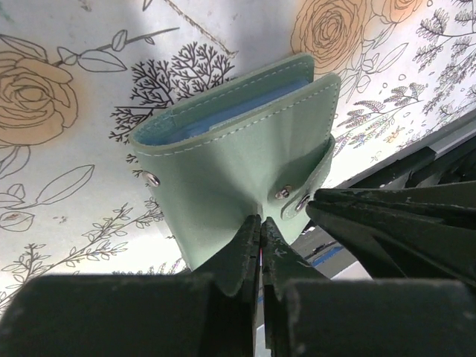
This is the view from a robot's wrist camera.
Operator: How far off is the green card holder at pixel (237, 148) from whoever took this picture (centimetres)? Round it.
Robot: I'd say 11 cm.
